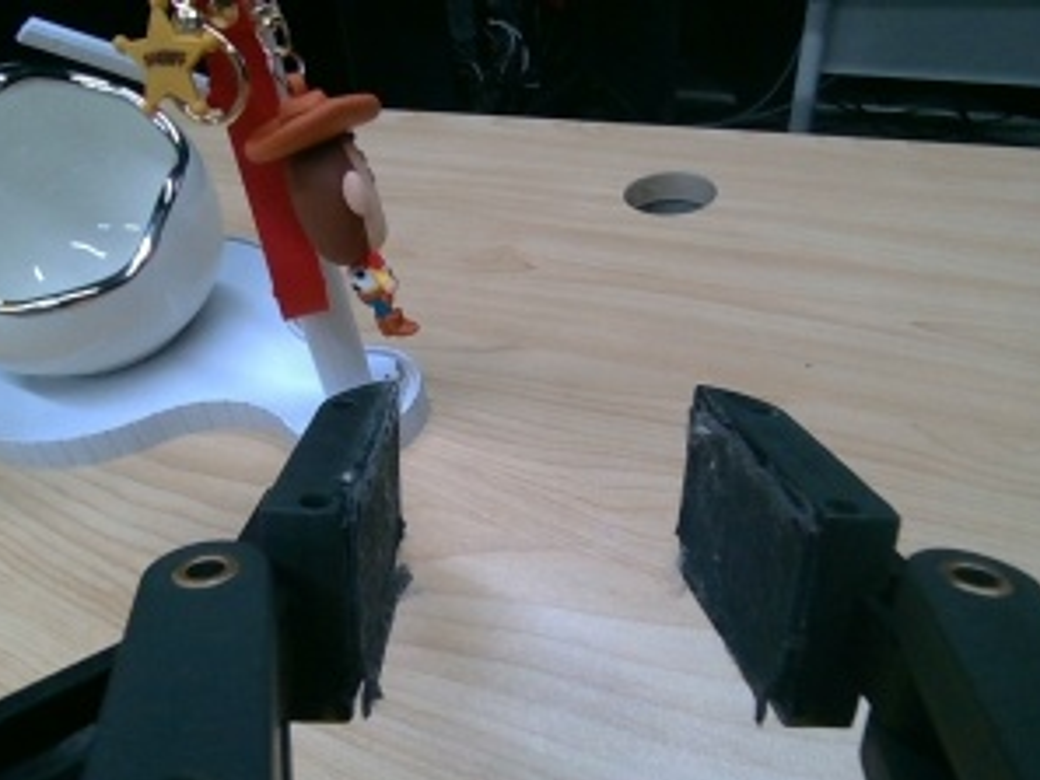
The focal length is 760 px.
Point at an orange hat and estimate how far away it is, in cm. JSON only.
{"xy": [316, 117], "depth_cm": 18.9}
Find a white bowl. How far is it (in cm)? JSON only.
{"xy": [43, 197], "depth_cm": 35.8}
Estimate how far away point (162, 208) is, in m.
0.301
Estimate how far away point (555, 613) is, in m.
0.237
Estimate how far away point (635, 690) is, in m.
0.215
